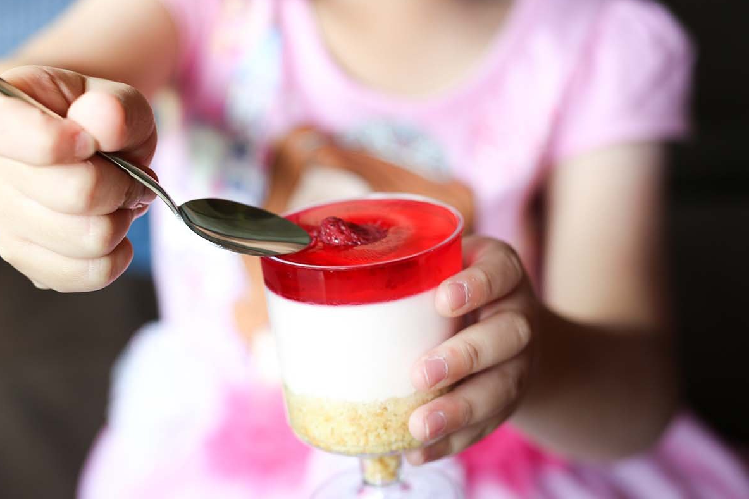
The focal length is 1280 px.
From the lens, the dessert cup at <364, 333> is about 41.3 centimeters away.
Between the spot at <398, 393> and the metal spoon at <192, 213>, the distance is 9.0 centimeters.
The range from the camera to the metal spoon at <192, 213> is 40.5 centimeters.
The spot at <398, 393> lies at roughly 42.1 centimeters from the camera.
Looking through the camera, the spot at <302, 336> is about 42.3 centimeters away.
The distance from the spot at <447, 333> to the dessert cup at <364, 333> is 3.3 centimeters.
